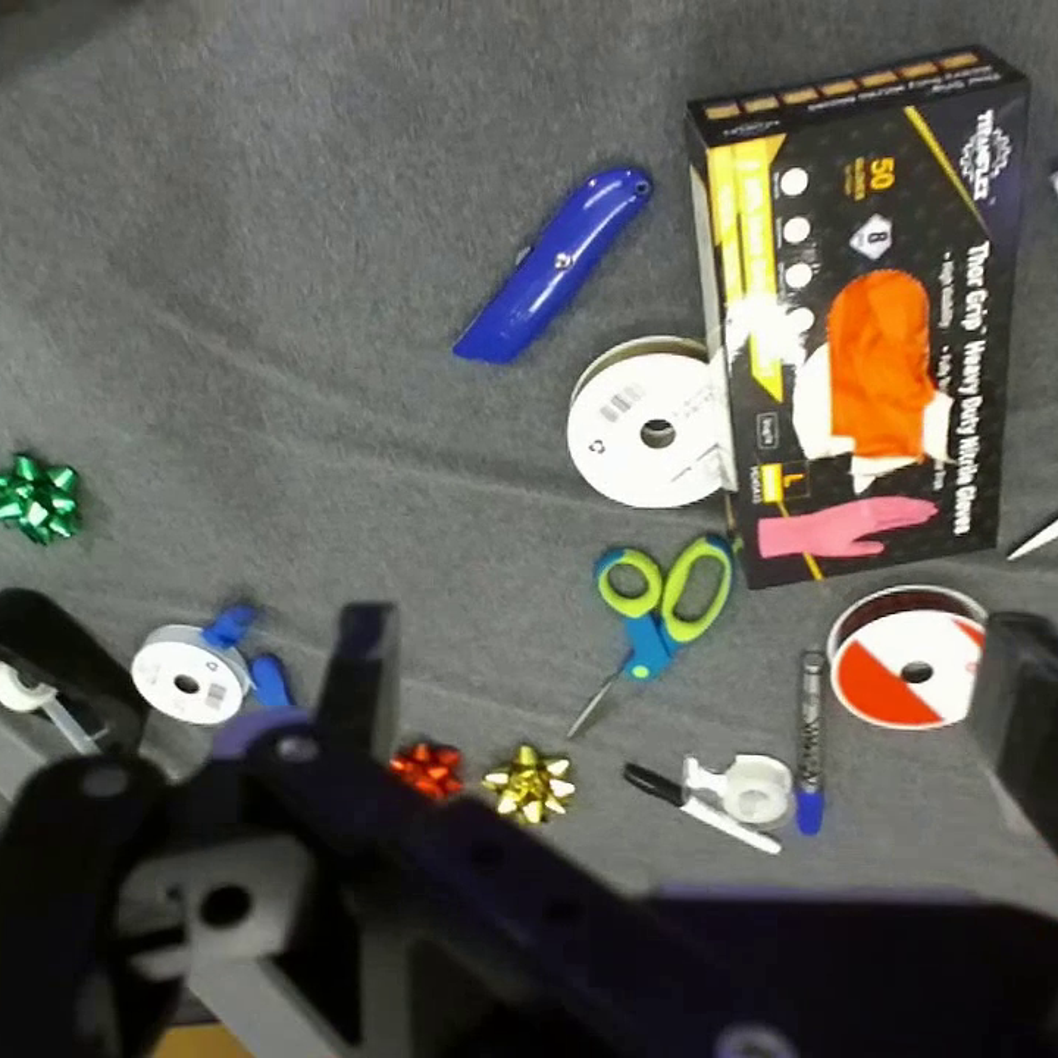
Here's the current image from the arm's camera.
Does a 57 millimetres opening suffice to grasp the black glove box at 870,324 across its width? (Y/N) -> N.
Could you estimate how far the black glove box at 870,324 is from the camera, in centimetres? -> 49.3 centimetres.
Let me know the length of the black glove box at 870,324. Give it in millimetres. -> 246 millimetres.
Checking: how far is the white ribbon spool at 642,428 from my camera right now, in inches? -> 24.0 inches.
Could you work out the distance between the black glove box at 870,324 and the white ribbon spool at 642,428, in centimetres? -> 15.2 centimetres.
